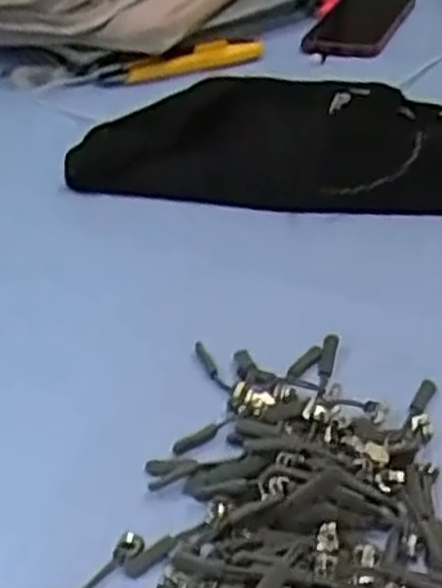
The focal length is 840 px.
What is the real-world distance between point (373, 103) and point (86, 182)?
0.668 feet

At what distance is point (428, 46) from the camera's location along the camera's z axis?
0.792 meters

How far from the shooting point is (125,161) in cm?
59.5

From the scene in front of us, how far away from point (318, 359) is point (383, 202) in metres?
0.159

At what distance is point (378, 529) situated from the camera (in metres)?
0.369

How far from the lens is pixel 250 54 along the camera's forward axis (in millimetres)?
810

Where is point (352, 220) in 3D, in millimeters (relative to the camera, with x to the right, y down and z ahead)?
(89, -49, 581)

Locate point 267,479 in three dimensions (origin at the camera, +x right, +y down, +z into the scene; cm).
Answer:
(2.1, 8.4, 37.8)

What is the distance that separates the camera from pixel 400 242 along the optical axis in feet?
1.899

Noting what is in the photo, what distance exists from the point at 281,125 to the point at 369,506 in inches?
12.01

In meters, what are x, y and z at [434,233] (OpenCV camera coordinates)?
(0.143, -0.040, 0.576)

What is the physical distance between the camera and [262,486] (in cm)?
37.7

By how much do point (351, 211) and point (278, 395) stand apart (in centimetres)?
19.2

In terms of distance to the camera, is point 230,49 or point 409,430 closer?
point 409,430

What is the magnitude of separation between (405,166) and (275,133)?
0.091m

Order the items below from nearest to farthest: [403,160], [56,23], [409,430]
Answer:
[409,430]
[403,160]
[56,23]

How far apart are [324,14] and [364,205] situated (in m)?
0.408

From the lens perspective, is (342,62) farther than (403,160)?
Yes

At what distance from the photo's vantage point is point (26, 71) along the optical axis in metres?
0.802

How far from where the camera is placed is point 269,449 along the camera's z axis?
0.391 m

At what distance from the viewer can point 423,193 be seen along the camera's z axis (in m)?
0.578

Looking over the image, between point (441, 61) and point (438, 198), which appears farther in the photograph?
point (441, 61)

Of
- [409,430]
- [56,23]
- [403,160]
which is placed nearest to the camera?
[409,430]
